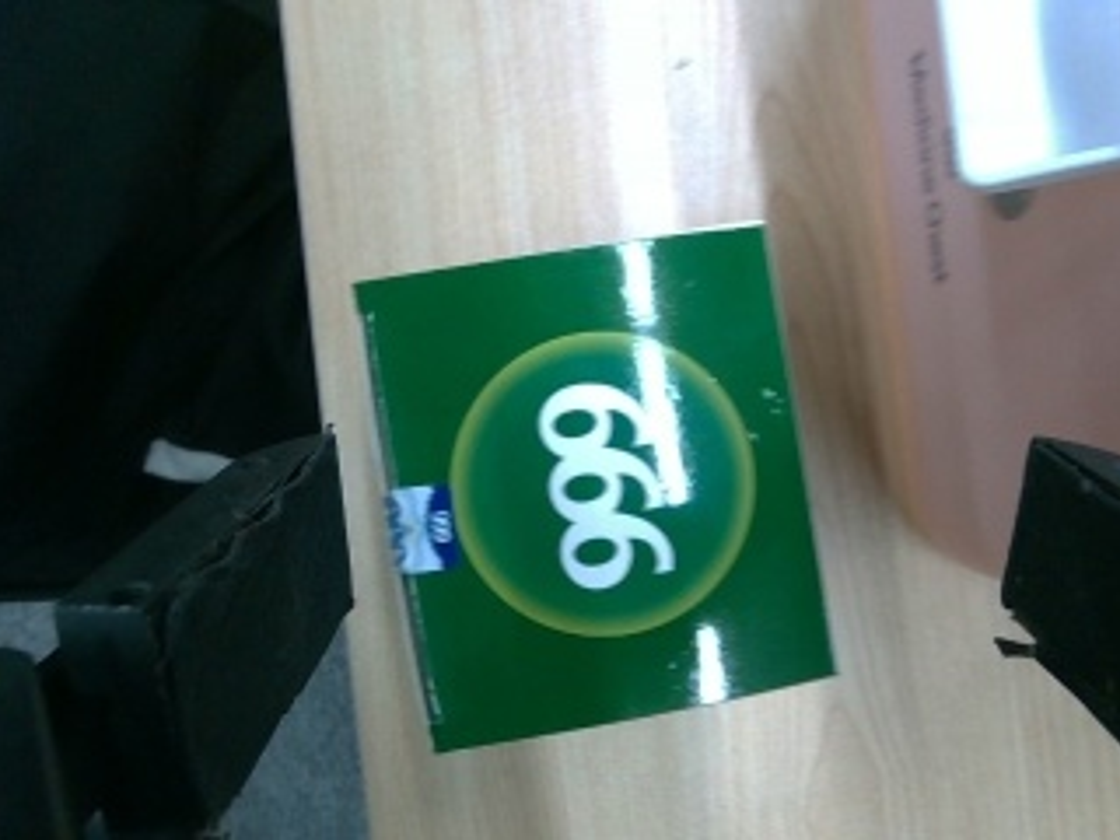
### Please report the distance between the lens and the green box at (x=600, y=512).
About 136 millimetres.

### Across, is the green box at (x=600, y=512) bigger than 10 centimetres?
no

